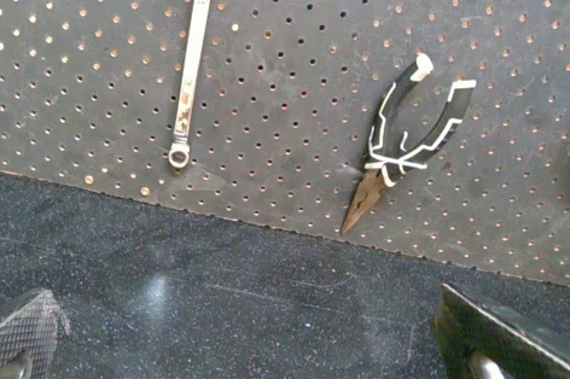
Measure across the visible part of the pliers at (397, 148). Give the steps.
True size ~ 5.1 cm
Edge pixels: (371, 130), (424, 168)
Size in the image = sqrt((424 - 371)**2 + (168 - 130)**2) = 65 px
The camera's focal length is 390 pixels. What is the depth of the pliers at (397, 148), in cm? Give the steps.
Depth = focal length * true size / size in the image = 390 * 5.1 / 65 = 30.6 cm
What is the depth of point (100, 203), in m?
0.36
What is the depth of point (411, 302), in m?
0.33
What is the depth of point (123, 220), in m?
0.34
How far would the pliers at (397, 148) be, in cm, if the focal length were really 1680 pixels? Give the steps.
Depth = focal length * true size / size in the image = 1680 * 5.1 / 65 = 131.8 cm
